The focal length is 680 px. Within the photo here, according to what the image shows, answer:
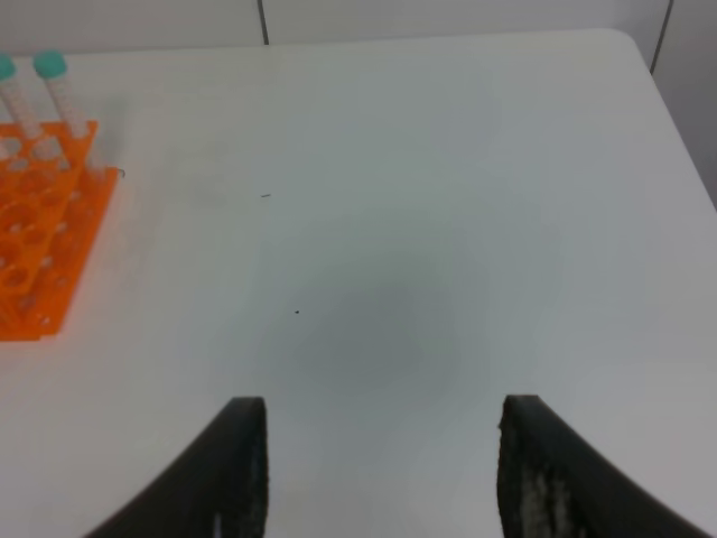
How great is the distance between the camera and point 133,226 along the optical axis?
0.52 metres

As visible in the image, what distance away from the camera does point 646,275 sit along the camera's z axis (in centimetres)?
47.1

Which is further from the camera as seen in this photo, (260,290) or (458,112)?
(458,112)

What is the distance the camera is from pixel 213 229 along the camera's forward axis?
519mm

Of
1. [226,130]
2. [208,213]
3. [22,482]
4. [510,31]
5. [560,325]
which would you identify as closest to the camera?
[22,482]

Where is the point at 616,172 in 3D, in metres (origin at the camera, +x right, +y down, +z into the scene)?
(0.203, -0.078, 0.545)

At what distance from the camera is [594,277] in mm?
471

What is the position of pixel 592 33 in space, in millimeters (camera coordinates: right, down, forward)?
(230, -236, 686)

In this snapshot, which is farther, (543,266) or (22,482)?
(543,266)

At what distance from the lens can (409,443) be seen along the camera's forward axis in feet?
1.29

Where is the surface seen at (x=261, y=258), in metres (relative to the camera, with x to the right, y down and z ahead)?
(-0.072, -0.009, 0.497)

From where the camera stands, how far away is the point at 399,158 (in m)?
0.57

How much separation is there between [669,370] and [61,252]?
16.10 inches

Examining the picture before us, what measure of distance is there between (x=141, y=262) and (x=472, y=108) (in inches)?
12.35

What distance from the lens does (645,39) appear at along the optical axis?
704 mm

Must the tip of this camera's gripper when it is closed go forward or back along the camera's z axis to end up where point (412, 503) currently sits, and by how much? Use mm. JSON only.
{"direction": "forward", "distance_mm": 250}

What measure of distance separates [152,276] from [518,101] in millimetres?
351

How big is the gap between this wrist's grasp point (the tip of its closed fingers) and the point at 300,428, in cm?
29.2

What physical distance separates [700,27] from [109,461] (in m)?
0.67

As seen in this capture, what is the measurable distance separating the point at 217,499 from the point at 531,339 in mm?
373

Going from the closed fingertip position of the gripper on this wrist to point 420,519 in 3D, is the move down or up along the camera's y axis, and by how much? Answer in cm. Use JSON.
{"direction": "down", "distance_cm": 10.3}

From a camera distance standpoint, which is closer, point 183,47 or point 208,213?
point 208,213

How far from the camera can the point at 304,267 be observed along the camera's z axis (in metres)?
0.49

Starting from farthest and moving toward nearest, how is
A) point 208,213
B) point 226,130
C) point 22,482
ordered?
point 226,130 → point 208,213 → point 22,482

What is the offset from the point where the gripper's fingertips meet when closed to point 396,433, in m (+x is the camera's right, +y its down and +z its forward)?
(0.018, 0.065, 0.278)

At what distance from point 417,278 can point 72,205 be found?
256mm

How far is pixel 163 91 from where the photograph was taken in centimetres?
64.3
